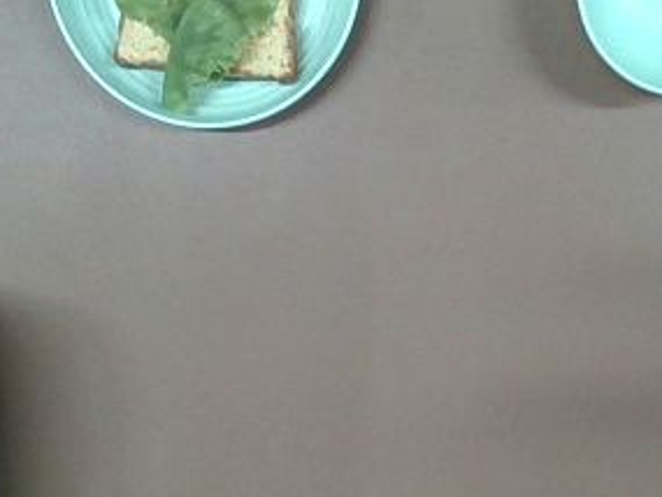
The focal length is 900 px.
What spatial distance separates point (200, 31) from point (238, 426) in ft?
0.880

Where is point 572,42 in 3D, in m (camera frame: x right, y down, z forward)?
(0.159, -0.135, 0.595)

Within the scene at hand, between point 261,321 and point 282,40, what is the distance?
0.188 m

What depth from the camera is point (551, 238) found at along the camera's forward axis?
0.608 m

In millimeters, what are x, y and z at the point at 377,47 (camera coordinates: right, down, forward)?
(32, -131, 608)

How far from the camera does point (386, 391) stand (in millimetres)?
631

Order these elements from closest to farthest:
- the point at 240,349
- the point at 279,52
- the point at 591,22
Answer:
the point at 591,22 → the point at 279,52 → the point at 240,349

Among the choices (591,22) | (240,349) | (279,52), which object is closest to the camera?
(591,22)

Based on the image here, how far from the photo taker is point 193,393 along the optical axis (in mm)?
646

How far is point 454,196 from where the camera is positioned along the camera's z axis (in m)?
0.613

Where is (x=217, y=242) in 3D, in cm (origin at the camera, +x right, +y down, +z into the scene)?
(-7.7, -0.3, 63.3)

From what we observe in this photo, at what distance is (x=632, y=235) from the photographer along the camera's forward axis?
603mm

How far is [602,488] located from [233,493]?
0.268m

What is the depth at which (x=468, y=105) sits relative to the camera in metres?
0.606

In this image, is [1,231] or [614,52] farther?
[1,231]

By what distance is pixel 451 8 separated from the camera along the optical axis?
0.601 m

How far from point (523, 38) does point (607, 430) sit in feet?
0.905

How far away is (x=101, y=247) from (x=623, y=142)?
36.3 cm

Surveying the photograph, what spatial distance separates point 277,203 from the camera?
626 millimetres

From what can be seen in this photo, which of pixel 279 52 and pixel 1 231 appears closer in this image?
pixel 279 52

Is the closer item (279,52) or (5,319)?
(279,52)

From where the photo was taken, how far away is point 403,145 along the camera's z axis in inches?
24.15

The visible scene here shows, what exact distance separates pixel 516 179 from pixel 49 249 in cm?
32.4
